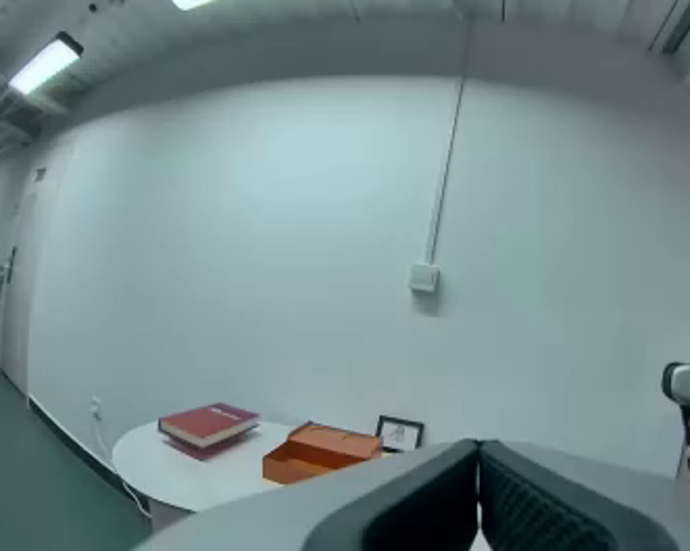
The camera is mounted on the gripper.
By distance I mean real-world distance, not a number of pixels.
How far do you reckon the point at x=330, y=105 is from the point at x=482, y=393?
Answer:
Roughly 1304 mm
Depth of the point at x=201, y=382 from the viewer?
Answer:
Roughly 1345 mm
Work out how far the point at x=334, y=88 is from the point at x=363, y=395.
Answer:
Roughly 1273 mm
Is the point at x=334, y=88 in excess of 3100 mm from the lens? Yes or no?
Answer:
No
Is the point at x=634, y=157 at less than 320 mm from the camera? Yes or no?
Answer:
No
